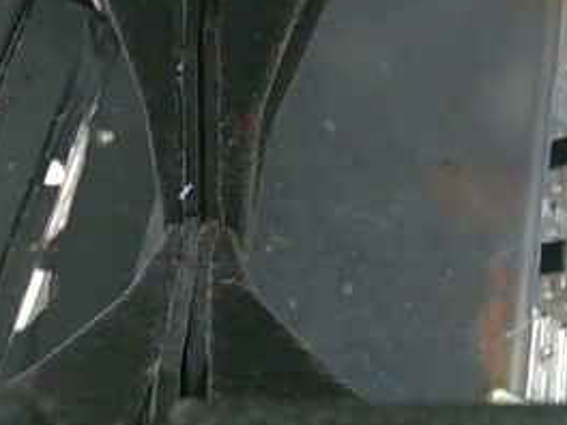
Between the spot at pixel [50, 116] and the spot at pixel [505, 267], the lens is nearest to the spot at pixel [50, 116].
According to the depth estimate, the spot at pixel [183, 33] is 13 centimetres from the camera.
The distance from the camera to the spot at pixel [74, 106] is 53 centimetres.
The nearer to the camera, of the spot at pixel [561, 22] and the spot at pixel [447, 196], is the spot at pixel [447, 196].
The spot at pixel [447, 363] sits 70 centimetres from the camera.
